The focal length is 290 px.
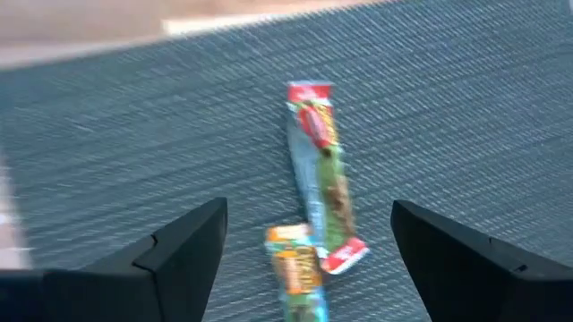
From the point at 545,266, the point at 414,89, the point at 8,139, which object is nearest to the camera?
the point at 545,266

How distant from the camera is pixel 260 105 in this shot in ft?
0.734

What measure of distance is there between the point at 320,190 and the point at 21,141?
20.8 centimetres

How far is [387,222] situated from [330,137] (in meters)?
0.092

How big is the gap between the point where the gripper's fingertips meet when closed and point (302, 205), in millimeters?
118

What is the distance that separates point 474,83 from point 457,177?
87 millimetres

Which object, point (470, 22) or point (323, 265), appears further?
point (470, 22)

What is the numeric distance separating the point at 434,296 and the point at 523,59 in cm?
29.6

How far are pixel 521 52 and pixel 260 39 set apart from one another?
24.7 centimetres

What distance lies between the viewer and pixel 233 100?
22.0 cm

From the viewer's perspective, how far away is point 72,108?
0.660 feet

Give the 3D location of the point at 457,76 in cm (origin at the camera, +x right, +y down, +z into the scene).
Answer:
(15.0, -7.8, 25.7)

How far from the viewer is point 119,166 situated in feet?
0.676

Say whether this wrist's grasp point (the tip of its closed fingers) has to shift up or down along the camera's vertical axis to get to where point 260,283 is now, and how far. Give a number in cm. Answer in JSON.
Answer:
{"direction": "down", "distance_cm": 7.3}

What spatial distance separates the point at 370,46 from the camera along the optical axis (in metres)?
0.242

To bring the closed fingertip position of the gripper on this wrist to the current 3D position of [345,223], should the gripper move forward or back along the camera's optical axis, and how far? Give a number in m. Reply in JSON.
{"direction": "forward", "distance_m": 0.103}

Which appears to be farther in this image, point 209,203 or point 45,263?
point 45,263

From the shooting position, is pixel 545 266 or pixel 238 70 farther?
pixel 238 70

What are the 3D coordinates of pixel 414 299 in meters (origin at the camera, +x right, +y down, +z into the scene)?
(0.107, 0.116, 0.246)

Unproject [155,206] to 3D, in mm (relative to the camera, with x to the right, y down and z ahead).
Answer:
(-97, 31, 210)

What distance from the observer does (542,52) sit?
0.276 m

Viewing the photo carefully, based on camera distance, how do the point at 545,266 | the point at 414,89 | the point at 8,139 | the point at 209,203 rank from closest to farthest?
the point at 545,266 < the point at 209,203 < the point at 8,139 < the point at 414,89

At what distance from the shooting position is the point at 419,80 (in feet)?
0.817

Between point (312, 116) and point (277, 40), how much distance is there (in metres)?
0.071

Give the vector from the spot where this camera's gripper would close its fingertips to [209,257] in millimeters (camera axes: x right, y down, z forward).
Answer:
(-34, 9, -22)

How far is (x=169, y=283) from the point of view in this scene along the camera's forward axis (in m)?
0.063

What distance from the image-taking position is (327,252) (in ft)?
0.693
